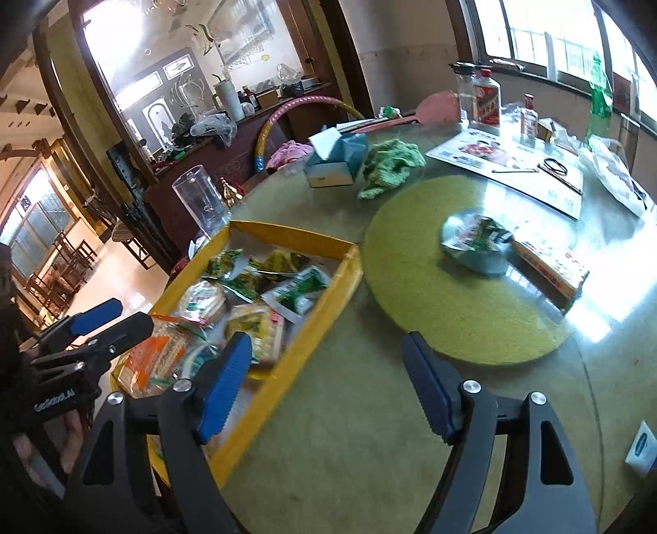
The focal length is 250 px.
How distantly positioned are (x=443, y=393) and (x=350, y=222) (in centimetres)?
32.0

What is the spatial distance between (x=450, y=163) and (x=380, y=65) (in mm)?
1635

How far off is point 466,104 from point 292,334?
733 mm

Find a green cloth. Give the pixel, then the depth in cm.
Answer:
[389, 167], 37.7 cm

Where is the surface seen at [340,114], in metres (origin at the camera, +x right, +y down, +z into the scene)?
(0.092, -1.016, 1.424)

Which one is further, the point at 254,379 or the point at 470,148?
the point at 470,148

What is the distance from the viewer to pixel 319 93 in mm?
1299

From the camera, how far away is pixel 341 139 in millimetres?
435

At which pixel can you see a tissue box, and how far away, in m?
(334, 162), 0.400 m

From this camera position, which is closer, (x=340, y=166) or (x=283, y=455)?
(x=283, y=455)

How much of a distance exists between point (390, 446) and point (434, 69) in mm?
1826

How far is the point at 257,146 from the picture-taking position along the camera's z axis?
1.193 metres

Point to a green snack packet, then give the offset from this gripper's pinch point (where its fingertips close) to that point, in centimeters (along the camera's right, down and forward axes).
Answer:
(478,236), offset (17.8, -7.7, 12.8)

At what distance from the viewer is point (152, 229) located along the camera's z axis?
109.6cm

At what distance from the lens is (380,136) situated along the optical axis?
1.860 feet

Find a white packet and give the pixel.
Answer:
(642, 447)

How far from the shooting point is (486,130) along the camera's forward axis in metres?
0.478

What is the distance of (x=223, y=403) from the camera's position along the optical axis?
8.1cm

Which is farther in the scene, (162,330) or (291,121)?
(291,121)

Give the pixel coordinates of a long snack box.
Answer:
[550, 269]

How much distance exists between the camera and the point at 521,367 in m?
0.186

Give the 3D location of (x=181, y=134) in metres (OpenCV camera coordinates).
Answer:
(-0.792, -0.742, 1.070)

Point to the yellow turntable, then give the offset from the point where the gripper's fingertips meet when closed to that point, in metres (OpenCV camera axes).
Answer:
(430, 311), offset (0.108, 0.006, 0.116)
